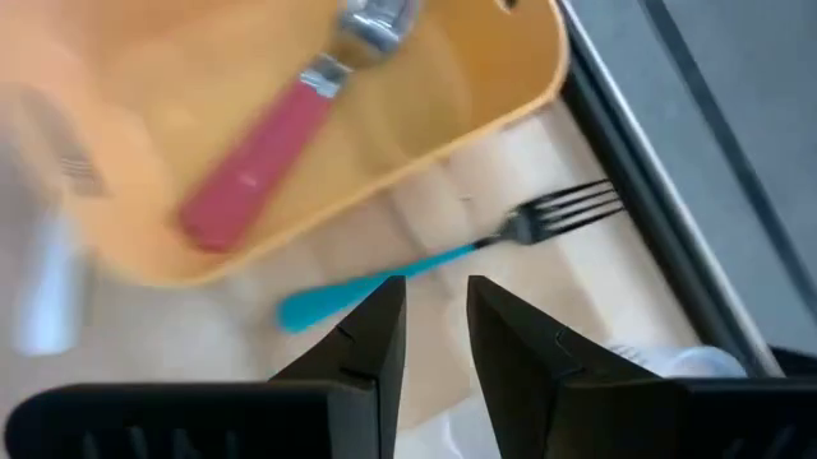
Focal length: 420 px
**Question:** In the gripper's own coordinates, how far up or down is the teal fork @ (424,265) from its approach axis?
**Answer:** The gripper should go 4.5 centimetres down.

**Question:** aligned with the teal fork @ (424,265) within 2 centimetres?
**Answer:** No

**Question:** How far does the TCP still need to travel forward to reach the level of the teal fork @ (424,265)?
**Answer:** 11.2 centimetres in the pointing direction.

